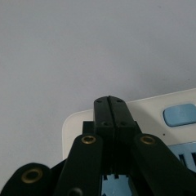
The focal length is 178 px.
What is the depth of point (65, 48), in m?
0.186
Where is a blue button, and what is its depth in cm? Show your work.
Location: (181, 114)
Opposite edges: (179, 104), (183, 125)
Span in the image = sqrt((183 - 179)^2 + (125 - 104)^2) = 21 px
Real span: about 1.2 cm
Distance from the camera = focal length * real span / span in the image = 178 * 1.2 / 21 = 10.2 cm
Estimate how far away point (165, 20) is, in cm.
16.6
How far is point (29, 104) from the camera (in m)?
0.170
